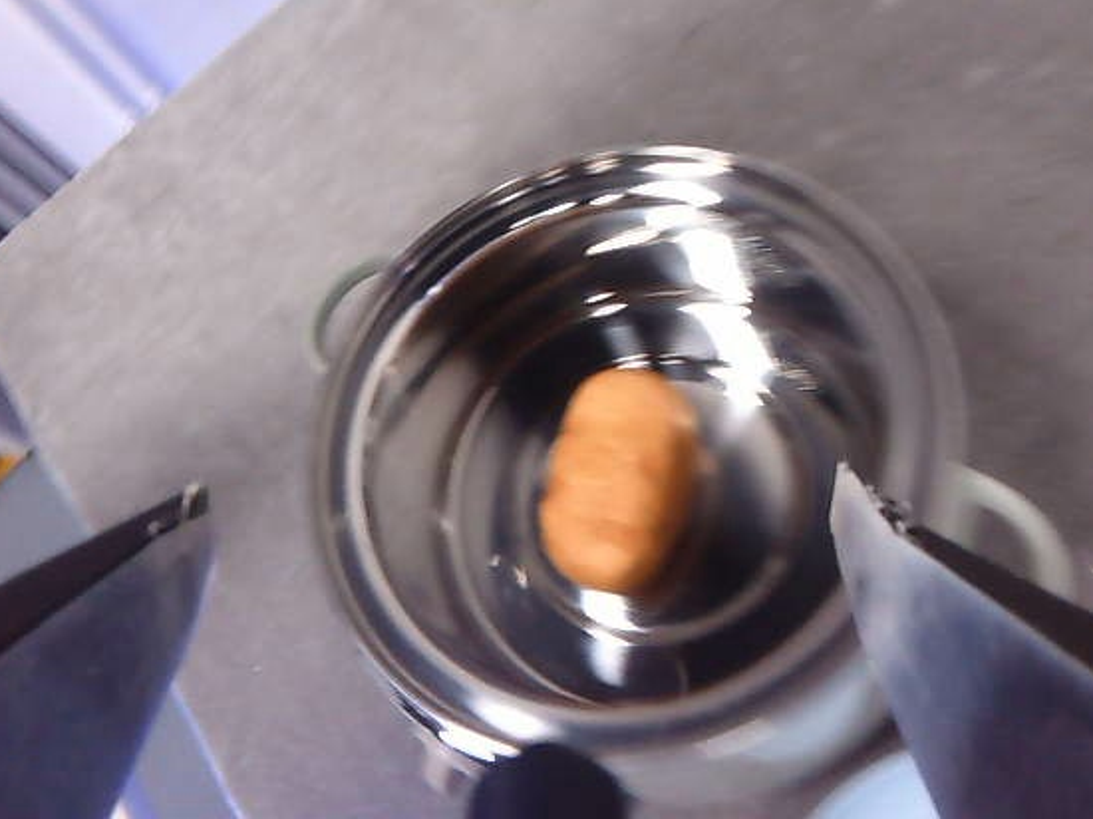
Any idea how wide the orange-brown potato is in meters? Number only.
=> 0.06
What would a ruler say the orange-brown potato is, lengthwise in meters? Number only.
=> 0.09
